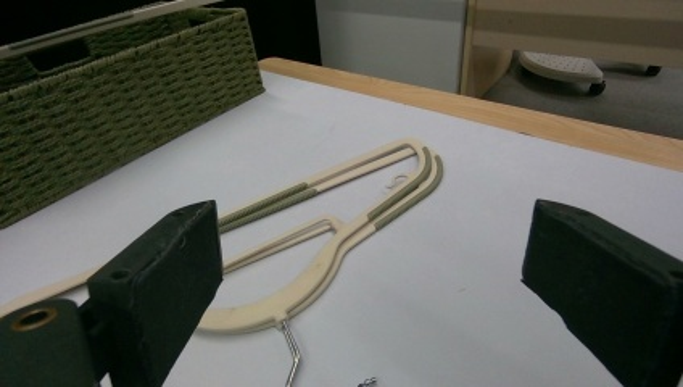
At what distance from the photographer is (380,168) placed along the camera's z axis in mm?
365

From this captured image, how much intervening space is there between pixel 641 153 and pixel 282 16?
1.254 metres

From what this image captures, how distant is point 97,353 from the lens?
0.191 feet

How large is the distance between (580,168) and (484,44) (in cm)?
123.5

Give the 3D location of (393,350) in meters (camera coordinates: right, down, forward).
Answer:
(0.033, 0.100, 0.221)

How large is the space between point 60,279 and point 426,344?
30.9 cm

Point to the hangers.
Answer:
(347,234)

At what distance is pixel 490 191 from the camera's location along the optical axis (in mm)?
320

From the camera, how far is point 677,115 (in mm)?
1373

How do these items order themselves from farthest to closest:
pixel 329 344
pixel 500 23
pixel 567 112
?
pixel 567 112 → pixel 500 23 → pixel 329 344

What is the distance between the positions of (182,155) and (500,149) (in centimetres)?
37.1

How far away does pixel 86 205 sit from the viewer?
380mm

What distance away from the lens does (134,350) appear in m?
0.061

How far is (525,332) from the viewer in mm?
218

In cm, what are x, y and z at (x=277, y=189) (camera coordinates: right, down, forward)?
(-6.5, -0.4, 36.1)

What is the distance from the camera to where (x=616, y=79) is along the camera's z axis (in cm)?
165.1

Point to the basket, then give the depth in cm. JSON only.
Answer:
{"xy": [121, 97], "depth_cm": 40.7}

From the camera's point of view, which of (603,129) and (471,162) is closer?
(471,162)

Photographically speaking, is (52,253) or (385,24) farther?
(385,24)
